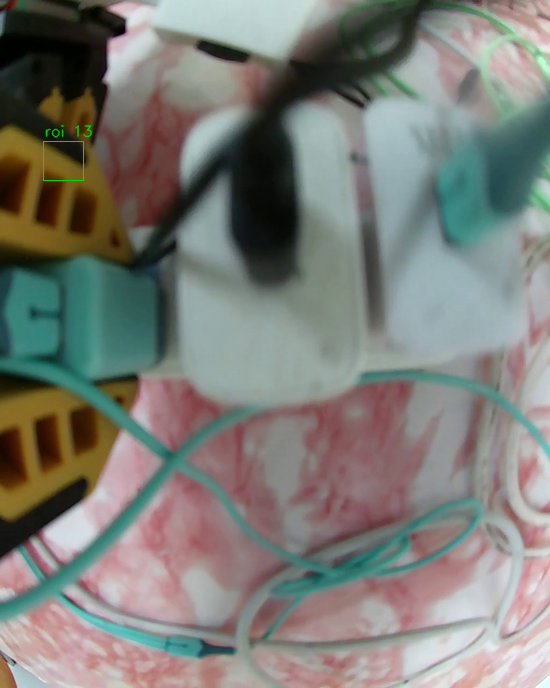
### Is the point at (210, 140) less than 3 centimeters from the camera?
no

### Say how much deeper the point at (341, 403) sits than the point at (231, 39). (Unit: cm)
7.0

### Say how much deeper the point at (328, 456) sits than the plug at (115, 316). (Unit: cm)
6.9

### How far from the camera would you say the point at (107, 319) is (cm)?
6.4

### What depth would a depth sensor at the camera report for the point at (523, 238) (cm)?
13.5

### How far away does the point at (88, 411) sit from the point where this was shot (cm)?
6.9

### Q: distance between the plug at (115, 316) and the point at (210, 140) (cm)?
4.0

